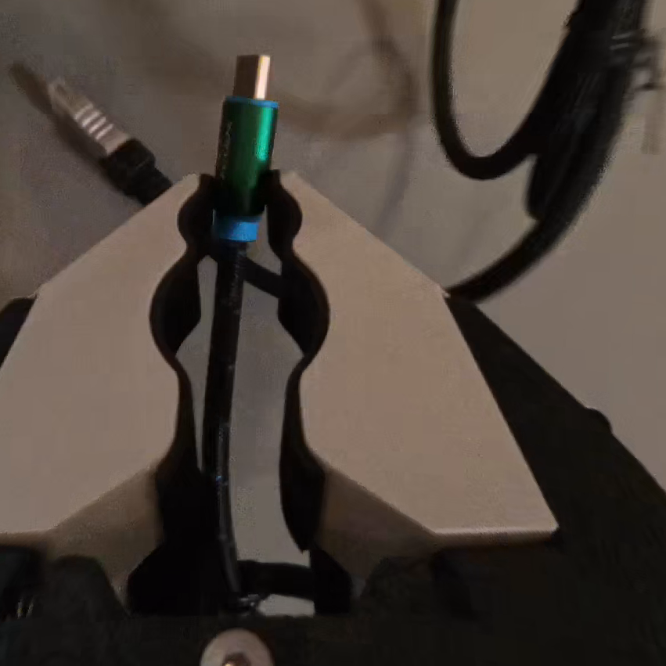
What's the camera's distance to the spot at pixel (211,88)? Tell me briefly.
9.3 inches from the camera.
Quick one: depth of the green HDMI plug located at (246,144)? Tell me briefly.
Depth: 5.1 inches.
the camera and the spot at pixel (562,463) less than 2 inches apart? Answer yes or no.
No
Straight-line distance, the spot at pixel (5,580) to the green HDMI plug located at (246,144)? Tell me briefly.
About 3.8 inches.
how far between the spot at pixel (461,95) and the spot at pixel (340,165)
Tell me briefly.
~2.4 inches
